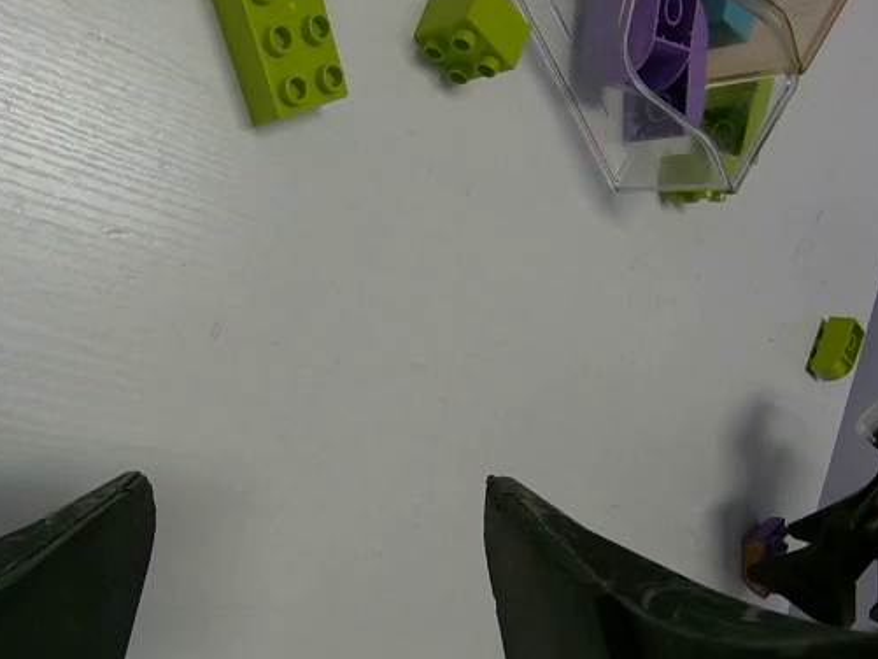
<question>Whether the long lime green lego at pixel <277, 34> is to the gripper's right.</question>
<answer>No.</answer>
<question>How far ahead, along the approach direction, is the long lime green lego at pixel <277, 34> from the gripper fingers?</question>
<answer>Approximately 160 millimeters.</answer>
